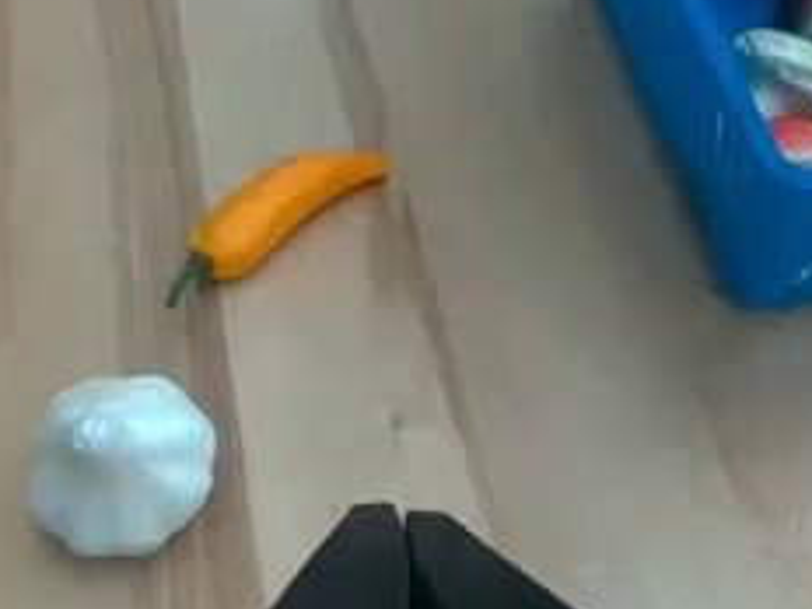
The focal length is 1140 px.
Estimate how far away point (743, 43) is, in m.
0.261
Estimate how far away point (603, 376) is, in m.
0.238
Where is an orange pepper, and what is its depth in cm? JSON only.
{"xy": [271, 211], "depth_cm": 25.5}
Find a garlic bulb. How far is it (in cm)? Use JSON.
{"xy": [124, 463], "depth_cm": 20.7}
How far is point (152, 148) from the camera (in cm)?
28.3
